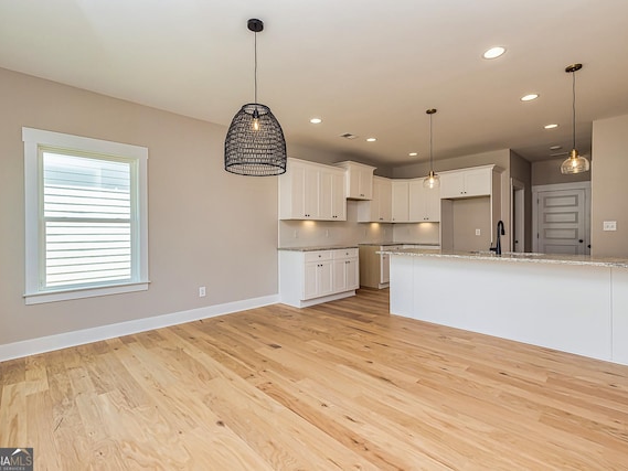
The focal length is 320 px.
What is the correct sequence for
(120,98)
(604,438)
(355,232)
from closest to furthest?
(604,438), (120,98), (355,232)

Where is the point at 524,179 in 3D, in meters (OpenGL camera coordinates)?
(4.40, 1.17, -6.73)

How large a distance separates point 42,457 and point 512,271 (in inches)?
157

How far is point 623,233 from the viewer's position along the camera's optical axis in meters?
4.20

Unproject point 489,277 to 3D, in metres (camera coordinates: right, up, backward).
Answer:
(1.94, -0.46, -3.57)

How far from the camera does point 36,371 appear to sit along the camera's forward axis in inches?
110

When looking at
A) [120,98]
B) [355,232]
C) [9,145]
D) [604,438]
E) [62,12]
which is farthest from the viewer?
[355,232]

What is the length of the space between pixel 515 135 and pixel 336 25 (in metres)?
4.00

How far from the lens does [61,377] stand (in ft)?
8.73

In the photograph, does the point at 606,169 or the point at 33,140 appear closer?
the point at 33,140

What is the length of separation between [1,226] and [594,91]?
6038 mm

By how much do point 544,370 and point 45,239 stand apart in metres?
4.74

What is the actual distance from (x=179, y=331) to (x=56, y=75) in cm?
290

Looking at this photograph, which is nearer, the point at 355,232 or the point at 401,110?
the point at 401,110

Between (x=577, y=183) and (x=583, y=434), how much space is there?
250 inches

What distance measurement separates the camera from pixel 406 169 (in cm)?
750

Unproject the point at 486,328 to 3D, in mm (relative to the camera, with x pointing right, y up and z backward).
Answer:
(1920, -1033, -3597)

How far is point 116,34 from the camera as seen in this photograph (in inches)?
98.2

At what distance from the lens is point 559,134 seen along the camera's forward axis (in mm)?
4963

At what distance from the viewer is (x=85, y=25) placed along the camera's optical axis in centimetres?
239

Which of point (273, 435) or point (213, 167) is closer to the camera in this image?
point (273, 435)

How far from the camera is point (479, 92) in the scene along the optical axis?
3473mm

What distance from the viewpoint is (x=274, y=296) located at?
5.24 meters
